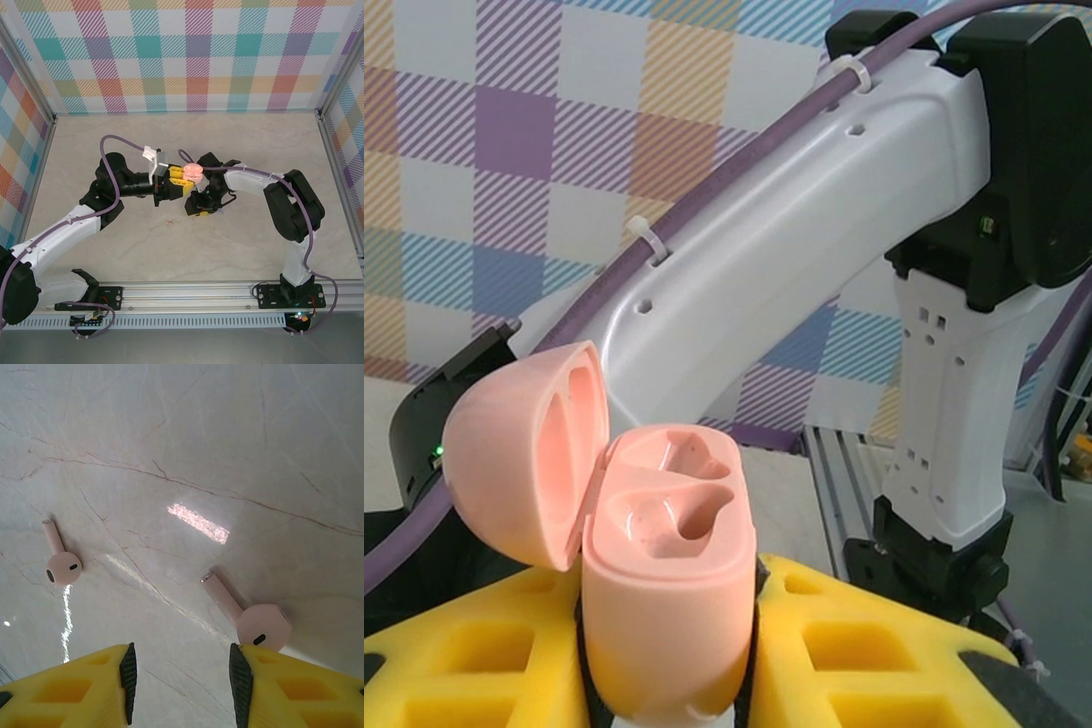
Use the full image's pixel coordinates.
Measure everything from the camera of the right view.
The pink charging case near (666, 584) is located 1.4 in from the end effector's fingertips.
